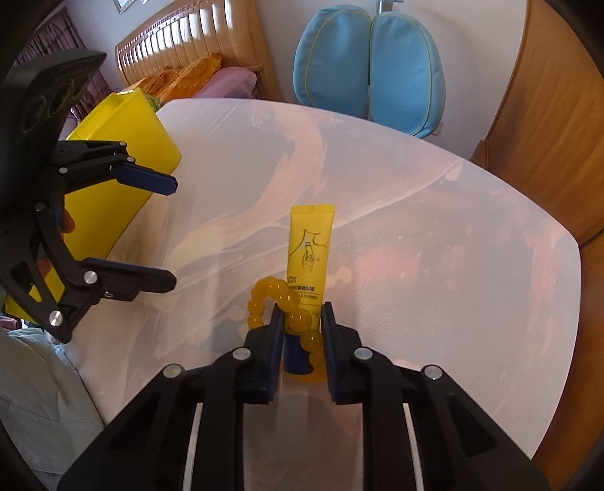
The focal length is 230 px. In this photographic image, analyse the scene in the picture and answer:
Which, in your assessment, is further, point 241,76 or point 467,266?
point 241,76

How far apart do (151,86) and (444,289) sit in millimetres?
1639

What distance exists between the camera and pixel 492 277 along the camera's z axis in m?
0.151

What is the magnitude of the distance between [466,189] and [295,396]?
243 millimetres

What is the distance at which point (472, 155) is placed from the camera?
80.9 cm

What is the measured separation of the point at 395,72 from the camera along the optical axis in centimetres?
43.4

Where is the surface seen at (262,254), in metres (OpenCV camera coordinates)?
(-0.035, 0.003, 0.190)

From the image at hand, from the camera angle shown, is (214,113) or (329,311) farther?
(214,113)

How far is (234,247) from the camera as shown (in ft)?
0.644

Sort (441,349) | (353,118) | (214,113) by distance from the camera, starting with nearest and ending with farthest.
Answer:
(441,349) → (353,118) → (214,113)

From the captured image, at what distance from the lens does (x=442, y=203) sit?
18.4 centimetres

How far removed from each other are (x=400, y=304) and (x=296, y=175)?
15.2 centimetres

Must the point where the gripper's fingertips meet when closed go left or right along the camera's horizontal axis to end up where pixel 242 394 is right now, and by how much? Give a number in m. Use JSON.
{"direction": "left", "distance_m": 0.022}

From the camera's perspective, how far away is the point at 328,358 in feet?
0.269

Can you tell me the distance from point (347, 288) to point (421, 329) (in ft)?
0.213

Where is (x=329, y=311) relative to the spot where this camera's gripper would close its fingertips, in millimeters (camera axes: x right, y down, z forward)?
(11, -7, -19)

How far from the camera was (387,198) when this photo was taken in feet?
0.637

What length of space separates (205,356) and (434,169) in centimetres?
27.6

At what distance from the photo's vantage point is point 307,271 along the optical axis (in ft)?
0.408

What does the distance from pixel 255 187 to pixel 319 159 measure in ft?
0.235

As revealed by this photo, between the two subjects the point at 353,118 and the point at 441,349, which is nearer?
the point at 441,349

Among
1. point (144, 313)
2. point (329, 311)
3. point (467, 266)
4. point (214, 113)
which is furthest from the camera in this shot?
point (214, 113)

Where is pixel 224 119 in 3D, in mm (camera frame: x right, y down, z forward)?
(-119, -194, 286)

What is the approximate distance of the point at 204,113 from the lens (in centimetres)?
30.6

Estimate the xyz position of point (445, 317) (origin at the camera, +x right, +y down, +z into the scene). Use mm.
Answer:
(107, 50, 147)

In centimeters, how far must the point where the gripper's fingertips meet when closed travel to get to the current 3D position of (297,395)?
6.8

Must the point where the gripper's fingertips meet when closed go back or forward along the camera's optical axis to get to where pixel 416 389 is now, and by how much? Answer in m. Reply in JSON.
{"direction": "back", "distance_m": 0.067}
